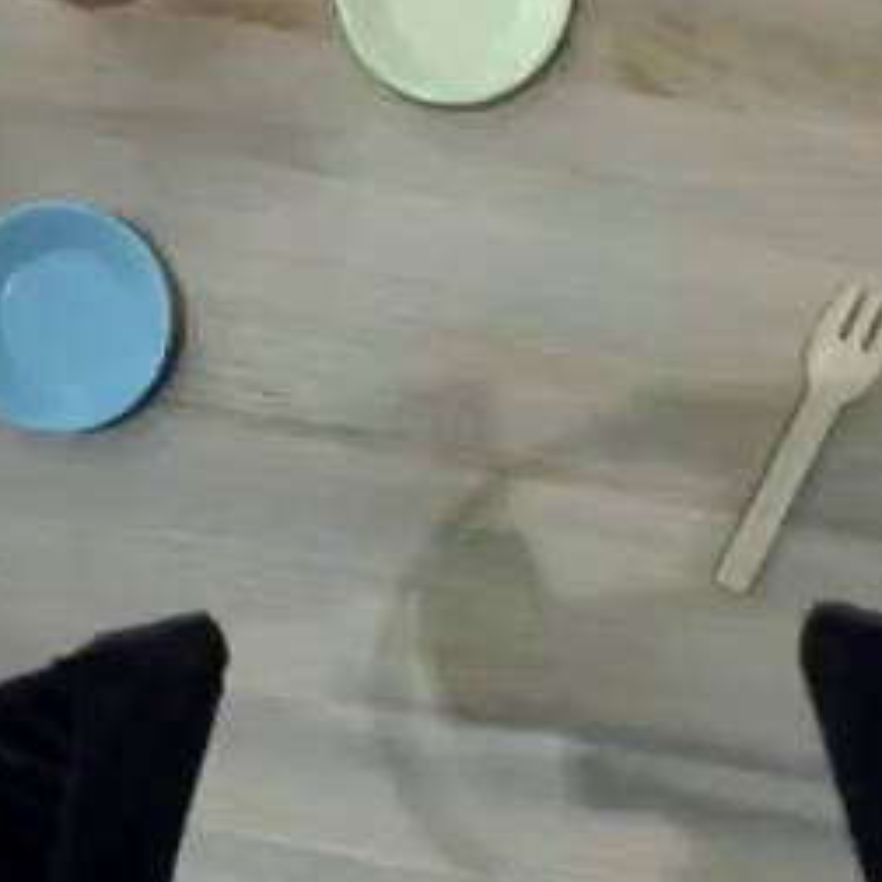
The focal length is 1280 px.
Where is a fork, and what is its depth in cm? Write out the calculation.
Location: (810, 439)
Endpoints: (727, 590), (876, 293)
Size in pixels = sqrt((876 - 727)^2 + (590 - 293)^2) = 332 px
Actual size: about 11.4 cm
Distance from the camera = focal length * actual size / size in pixels = 1280 * 11.4 / 332 = 44.0 cm
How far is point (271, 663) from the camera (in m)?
0.46
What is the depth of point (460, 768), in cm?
45.5
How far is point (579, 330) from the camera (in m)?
0.44
